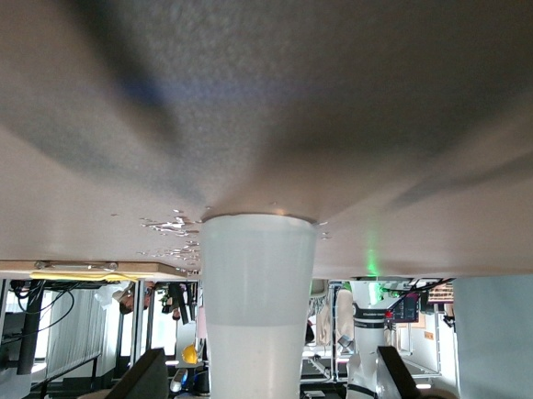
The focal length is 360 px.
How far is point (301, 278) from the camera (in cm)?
20.2
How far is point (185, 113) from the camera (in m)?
0.08
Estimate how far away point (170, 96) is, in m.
0.07
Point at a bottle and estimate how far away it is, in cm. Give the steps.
Position in the image: (258, 302)
Edges: (207, 326), (304, 328)
Apparent span = √((304 − 207)² + (328 − 326)²) = 97 px
Real span ≈ 5.5 cm
Distance from the camera = focal length × real span ÷ apparent span = 360 × 5.5 ÷ 97 = 20.4 cm
